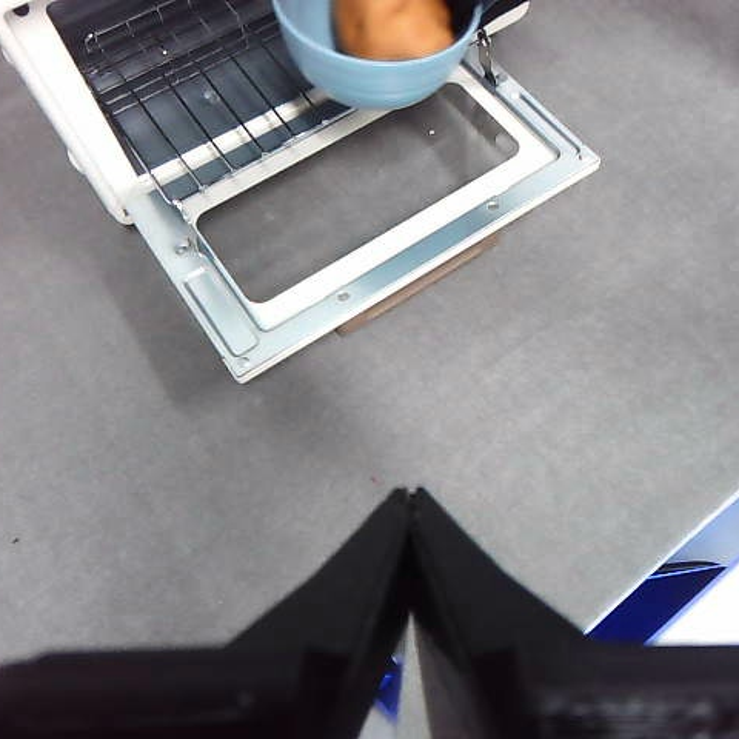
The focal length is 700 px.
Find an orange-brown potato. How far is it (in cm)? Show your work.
Position in the image: (374, 30)
Endpoints: (336, 30), (451, 30)
Size in pixels = 451 - 336 = 115 px
True size: about 7.5 cm
Depth = focal length * true size / size in pixels = 700 * 7.5 / 115 = 45.7 cm
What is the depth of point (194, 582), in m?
0.42
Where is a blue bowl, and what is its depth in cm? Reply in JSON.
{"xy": [361, 83], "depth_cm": 42.8}
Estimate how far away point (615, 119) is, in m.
0.56
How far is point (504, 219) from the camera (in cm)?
46.9
